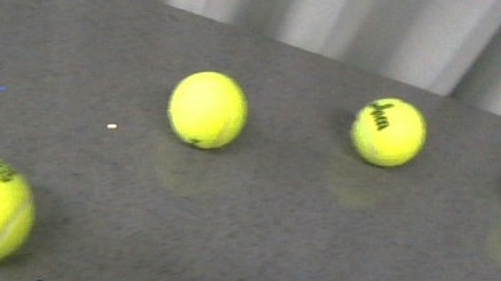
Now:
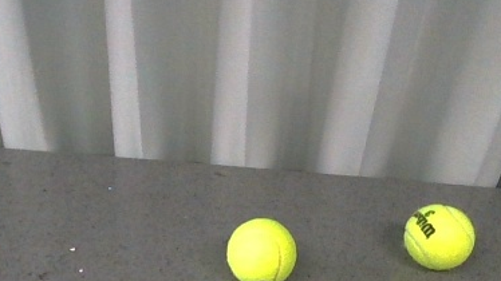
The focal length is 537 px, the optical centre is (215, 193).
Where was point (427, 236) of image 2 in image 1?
[379, 129]
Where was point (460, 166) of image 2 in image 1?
[420, 67]
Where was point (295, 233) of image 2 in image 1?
[246, 97]
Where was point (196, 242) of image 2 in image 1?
[136, 85]
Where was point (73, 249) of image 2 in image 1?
out of view
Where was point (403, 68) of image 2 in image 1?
out of view
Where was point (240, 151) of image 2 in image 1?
out of view
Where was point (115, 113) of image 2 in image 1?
out of view
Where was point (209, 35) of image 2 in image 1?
out of view
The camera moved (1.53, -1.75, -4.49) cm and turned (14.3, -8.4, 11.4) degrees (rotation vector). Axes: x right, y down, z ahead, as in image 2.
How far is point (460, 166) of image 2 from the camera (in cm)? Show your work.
In image 1: (420, 67)
Lens distortion: small
Without the rotation = (420, 67) rotated by (-14.3, 8.4, -11.4) degrees = (489, 152)
Disparity in x = 489 − 460 = 29 px
Pixels from centre = 489 − 215 = 274 px
Depth = (focal length × move right − pixels from centre × move ahead) / disparity = (537 × 1.53 − 274 × (-4.49)) / 29 = (821.61 − (-1230.26)) / 29 = 2051.87 / 29 = 70.8 cm
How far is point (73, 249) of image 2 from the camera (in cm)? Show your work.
In image 1: out of view, so can't triangulate
Depth by eye ≈ 55.9 cm
